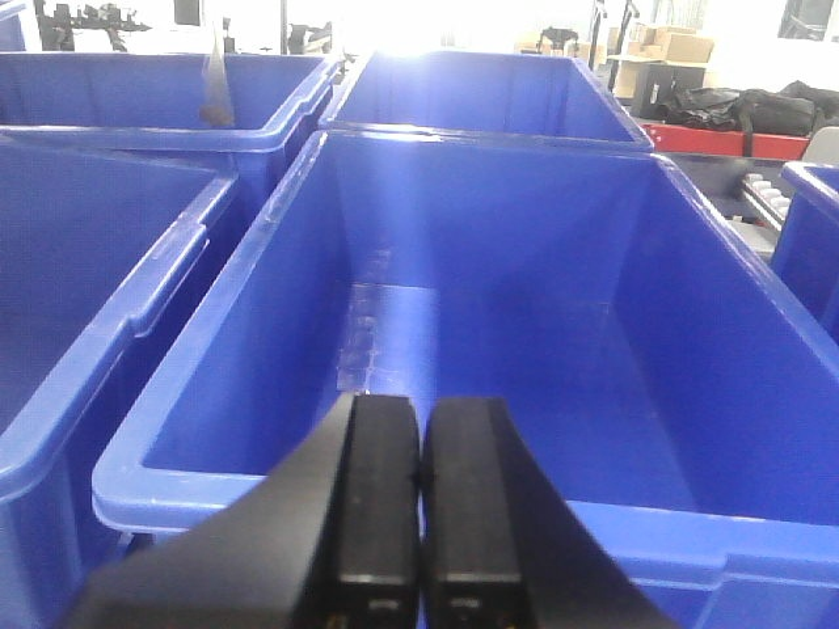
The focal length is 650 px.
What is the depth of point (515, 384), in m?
0.572
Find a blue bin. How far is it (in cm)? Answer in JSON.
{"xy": [443, 92], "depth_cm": 104.1}
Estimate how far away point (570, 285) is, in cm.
69.1
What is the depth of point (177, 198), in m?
0.543
